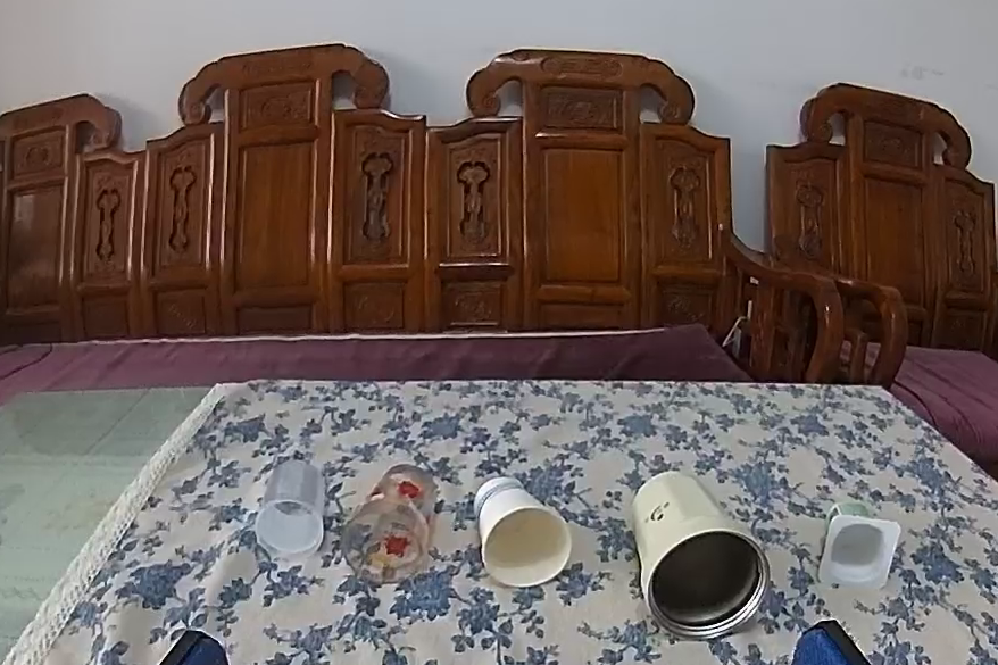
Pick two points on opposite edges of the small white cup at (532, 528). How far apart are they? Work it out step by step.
True span ≈ 6.9 cm
Endpoints: (480, 536), (567, 524)
Apparent span = √((567 − 480)² + (536 − 524)²) = 88 px
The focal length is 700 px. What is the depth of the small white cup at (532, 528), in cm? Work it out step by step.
Distance = focal length × true span / apparent span = 700 × 6.9 / 88 = 54.9 cm
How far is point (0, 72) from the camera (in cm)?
138.4
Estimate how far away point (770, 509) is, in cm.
65.8
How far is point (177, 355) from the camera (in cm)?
141.2
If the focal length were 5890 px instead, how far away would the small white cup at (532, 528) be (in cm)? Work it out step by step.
Distance = focal length × true span / apparent span = 5890 × 6.9 / 88 = 461.8 cm
